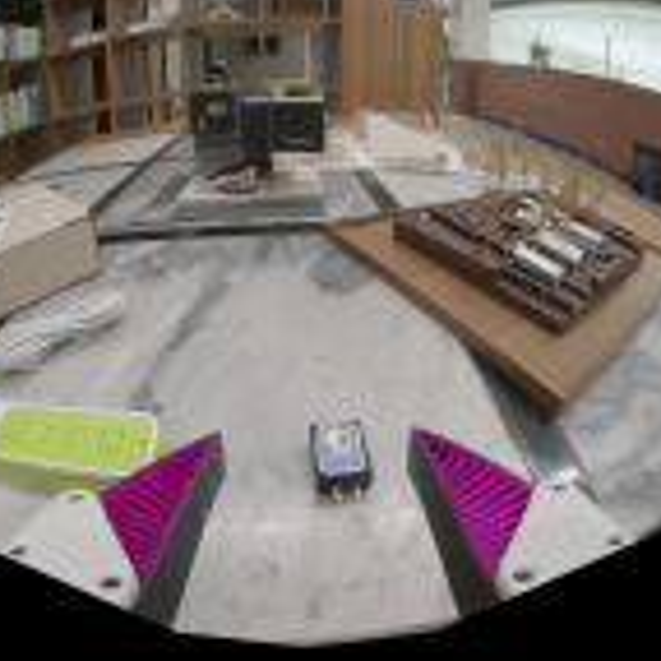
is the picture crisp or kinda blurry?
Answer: kinda blurry and low-res
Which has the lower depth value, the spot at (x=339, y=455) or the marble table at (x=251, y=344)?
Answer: the spot at (x=339, y=455)
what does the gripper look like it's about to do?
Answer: it seems to be lining up to grab the small dark object with a blue label on the table.
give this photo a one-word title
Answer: reaching
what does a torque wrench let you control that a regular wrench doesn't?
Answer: how tight the bolt gets
